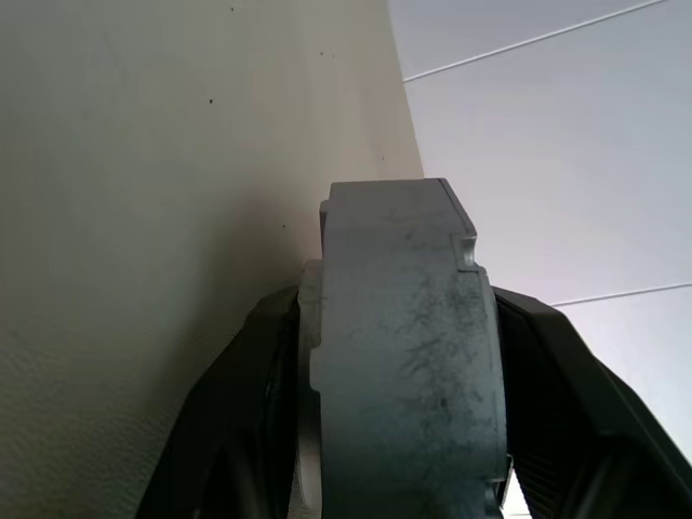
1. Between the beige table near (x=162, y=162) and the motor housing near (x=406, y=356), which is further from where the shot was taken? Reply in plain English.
The beige table lies farther out.
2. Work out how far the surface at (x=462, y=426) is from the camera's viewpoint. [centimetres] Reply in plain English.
It's 6.3 cm away.
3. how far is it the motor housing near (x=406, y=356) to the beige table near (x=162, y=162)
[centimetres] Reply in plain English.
Straight line: 6.4 cm.
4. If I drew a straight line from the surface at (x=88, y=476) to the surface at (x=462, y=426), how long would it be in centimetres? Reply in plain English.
Looks like 5.7 cm.
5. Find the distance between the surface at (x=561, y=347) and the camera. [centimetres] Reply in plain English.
I'd say 6.8 cm.
